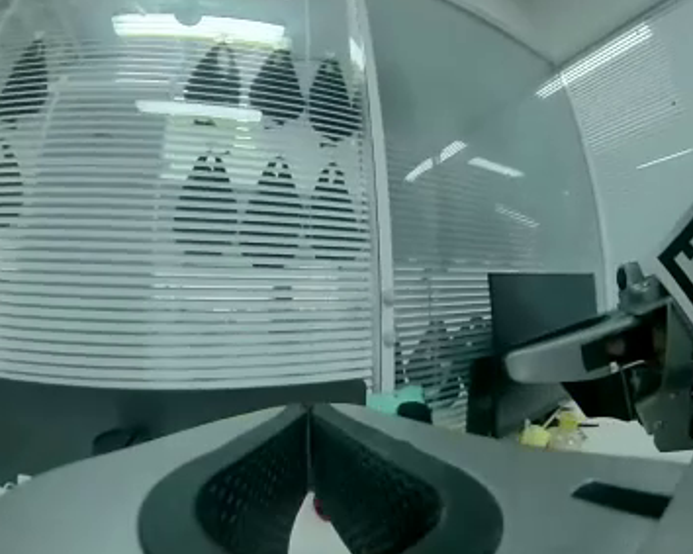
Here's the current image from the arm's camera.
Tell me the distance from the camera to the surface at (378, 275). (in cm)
67.0

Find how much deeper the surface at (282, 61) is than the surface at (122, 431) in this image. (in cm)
29.5

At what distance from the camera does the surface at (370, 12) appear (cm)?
77.2

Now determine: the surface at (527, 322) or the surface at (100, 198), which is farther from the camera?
surface at (527, 322)

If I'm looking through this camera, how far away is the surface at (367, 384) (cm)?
66.2

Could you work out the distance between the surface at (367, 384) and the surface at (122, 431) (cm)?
49.9

